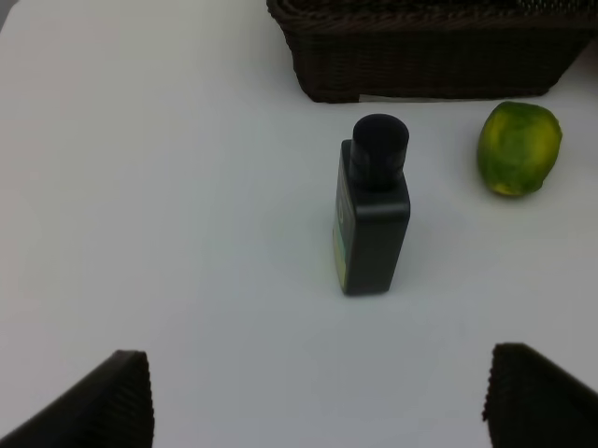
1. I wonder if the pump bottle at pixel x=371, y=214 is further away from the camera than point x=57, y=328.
No
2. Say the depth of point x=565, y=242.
444 millimetres
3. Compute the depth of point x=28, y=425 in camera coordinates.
90 millimetres
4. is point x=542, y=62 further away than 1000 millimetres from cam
No
